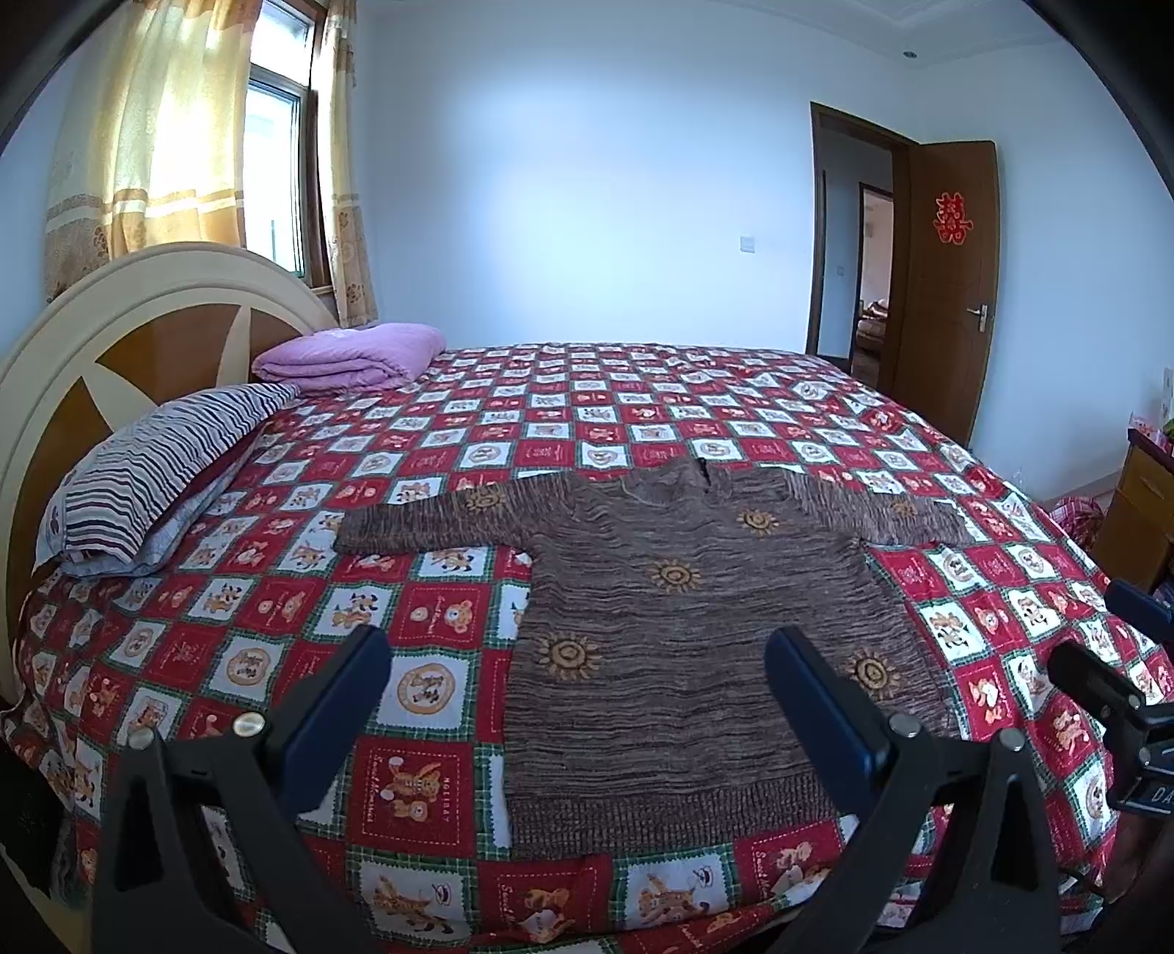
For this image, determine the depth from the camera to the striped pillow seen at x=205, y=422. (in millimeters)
581 millimeters.
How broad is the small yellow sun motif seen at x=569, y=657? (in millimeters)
54 millimeters.
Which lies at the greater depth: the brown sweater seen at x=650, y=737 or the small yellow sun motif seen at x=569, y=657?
The small yellow sun motif.
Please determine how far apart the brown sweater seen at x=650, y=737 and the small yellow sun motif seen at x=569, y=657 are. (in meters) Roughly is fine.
0.10 meters.
